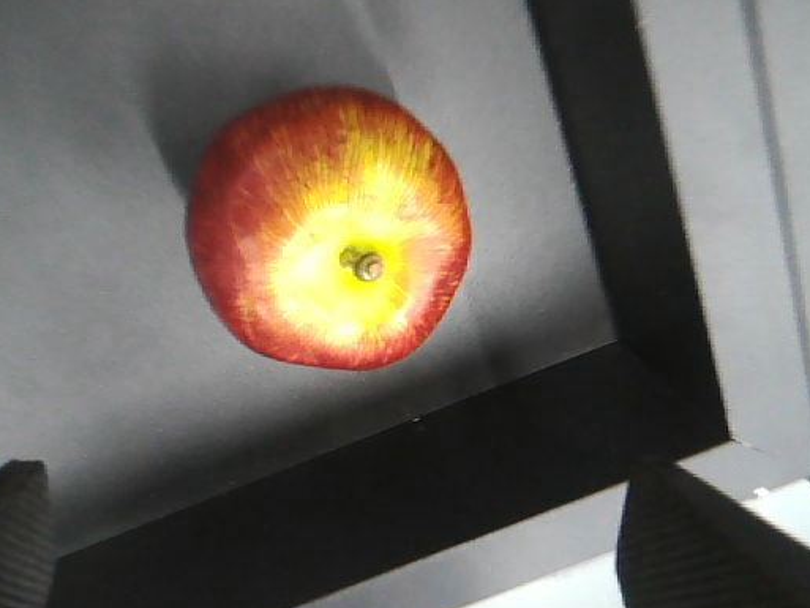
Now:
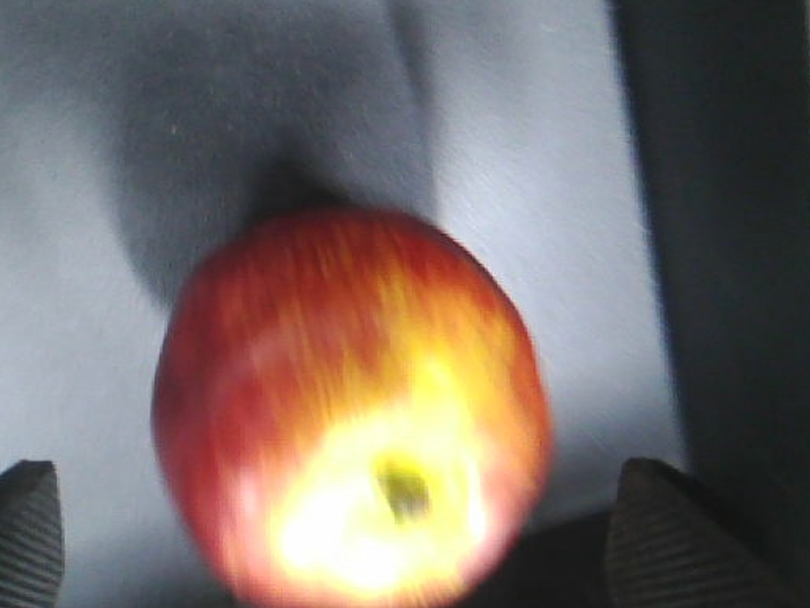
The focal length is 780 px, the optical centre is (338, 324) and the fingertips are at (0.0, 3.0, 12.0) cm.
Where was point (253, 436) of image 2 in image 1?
[257, 215]
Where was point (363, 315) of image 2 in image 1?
[330, 132]
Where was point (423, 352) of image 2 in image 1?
[373, 156]
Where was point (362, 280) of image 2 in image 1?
[328, 111]
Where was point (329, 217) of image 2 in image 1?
[308, 89]
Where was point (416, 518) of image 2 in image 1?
[373, 277]
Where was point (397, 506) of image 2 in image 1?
[359, 267]
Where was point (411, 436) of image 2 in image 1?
[366, 213]
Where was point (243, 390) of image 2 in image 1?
[249, 186]
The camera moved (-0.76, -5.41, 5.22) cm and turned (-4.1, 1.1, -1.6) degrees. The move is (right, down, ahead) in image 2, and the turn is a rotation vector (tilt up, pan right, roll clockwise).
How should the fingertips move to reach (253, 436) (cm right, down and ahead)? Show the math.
In image 1: (257, 215)
Lens distortion: small
With the camera's turn undone = (257, 215) rotated by (4.1, -1.1, 1.6) degrees = (245, 155)
Parallax in y = 155 - 436 = -281 px
Pixels from centre = 155 - 324 = -169 px
Depth = (focal length · move down - pixels from centre · move ahead) / parallax = (780 · (-5.41) - (-169) · 5.22) / (-281) = (-4219.8 - (-882.18)) / (-281) = -3337.62 / (-281) = 11.9 cm
Right of the camera = (x - centre x) · depth / focal length = (253 - 338) · 11.9 / 780 = -1.3 cm
Down from the camera = (y - centre y) · depth / focal length = (436 - 324) · 11.9 / 780 = 1.7 cm
Offset = (right, down, depth) - fingertips = (-1.3, 1.7, 11.9) - (0.0, 3.0, 12.0) = (-1.3, -1.3, -0.1) cm
Between the fingers? maybe
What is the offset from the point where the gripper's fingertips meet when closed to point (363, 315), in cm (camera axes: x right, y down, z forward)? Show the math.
In image 1: (330, 132)
Lens distortion: small
With the camera's turn undone = (330, 132) rotated by (4.1, -1.1, 1.6) degrees = (321, 71)
Parallax in y = 71 - 315 = -244 px
Pixels from centre = 71 - 324 = -253 px
Depth = (focal length · move down - pixels from centre · move ahead) / parallax = (780 · (-5.41) - (-253) · 5.22) / (-244) = (-4219.8 - (-1320.66)) / (-244) = -2899.14 / (-244) = 11.9 cm
Right of the camera = (x - centre x) · depth / focal length = (363 - 338) · 11.9 / 780 = 0.4 cm
Down from the camera = (y - centre y) · depth / focal length = (315 - 324) · 11.9 / 780 = -0.1 cm
Offset = (right, down, depth) - fingertips = (0.4, -0.1, 11.9) - (0.0, 3.0, 12.0) = (0.4, -3.1, -0.1) cm
Between the fingers? no
